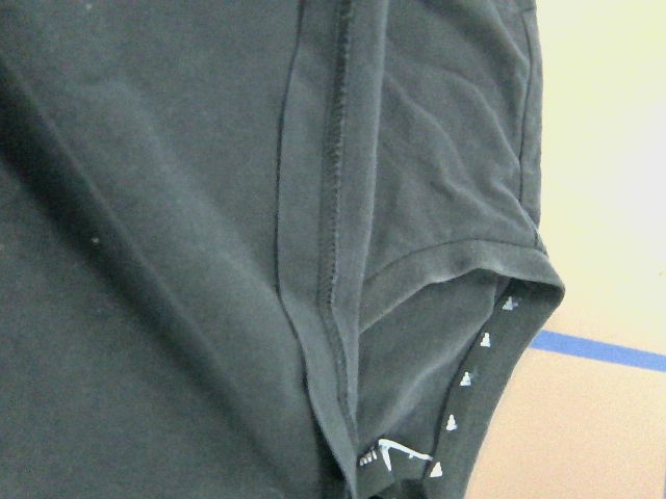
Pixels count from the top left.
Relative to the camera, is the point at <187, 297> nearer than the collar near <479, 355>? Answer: Yes.
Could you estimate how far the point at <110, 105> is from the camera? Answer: Looks like 0.148 metres.
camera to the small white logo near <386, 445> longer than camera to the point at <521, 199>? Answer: No.
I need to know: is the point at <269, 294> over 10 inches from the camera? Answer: No.
